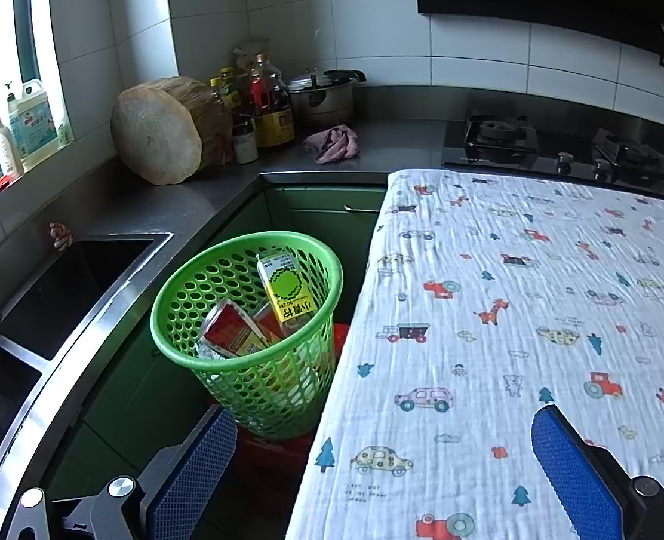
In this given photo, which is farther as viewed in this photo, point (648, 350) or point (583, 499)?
point (648, 350)

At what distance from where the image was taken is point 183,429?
63.8 cm

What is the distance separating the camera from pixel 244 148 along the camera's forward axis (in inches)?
37.86

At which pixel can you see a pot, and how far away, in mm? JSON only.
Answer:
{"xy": [322, 92], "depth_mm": 1020}

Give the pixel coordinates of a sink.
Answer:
(65,290)

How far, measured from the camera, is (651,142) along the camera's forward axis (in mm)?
892

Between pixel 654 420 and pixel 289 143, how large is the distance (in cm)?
108.7

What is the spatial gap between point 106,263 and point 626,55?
5.472ft

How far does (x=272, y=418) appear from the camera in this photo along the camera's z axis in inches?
19.24

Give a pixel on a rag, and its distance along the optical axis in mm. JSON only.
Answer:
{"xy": [335, 144], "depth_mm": 915}

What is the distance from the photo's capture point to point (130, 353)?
1.731 ft

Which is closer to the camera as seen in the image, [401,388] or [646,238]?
[401,388]

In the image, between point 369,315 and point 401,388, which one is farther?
point 369,315

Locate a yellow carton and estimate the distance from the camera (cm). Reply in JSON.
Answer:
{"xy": [284, 290], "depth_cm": 50.0}

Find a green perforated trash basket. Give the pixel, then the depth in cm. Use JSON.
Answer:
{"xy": [247, 337], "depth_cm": 44.6}

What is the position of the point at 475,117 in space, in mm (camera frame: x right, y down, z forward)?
(402, -457, 960)

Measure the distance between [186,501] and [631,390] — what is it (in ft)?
1.31

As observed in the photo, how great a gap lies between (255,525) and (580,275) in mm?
1004

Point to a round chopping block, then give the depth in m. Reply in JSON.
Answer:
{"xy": [160, 134], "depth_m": 0.853}

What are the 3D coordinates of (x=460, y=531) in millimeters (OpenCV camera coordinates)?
(91, 196, 213)

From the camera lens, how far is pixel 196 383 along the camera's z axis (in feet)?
2.26

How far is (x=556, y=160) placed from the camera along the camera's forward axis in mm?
790

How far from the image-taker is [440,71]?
1076 mm
